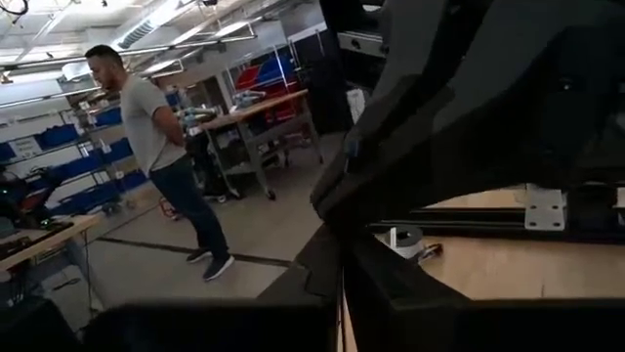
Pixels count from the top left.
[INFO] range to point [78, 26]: 176.1 in.
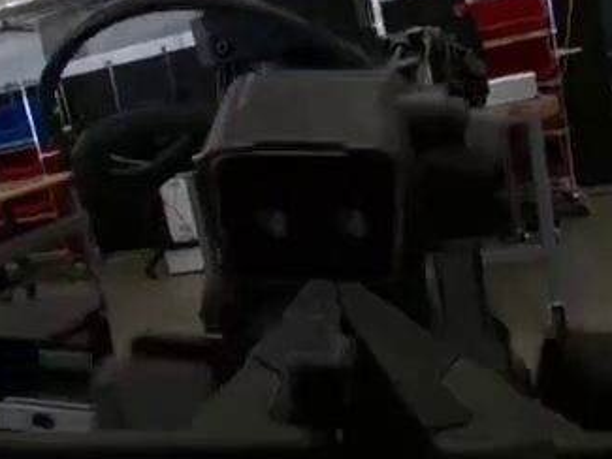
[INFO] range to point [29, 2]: 199.6 in.
